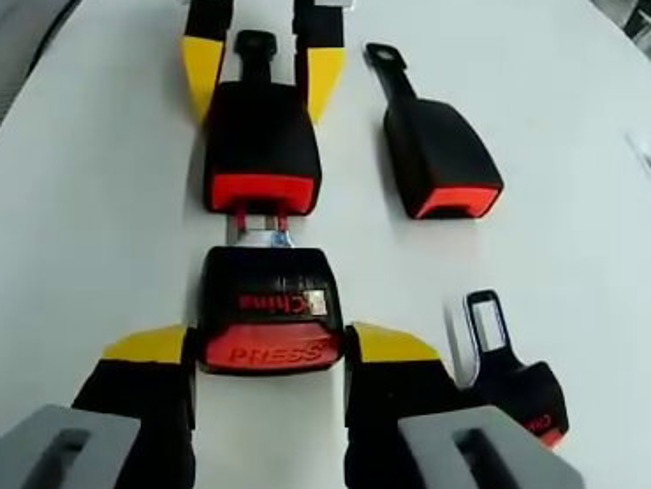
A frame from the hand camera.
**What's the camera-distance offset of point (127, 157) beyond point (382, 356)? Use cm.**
The offset in depth of point (127, 157) relative to point (382, 356) is 7.0 centimetres.

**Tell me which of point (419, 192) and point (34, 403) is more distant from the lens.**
Looking at point (419, 192) and point (34, 403), the one further back is point (419, 192).

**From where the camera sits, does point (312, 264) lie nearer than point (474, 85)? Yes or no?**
yes

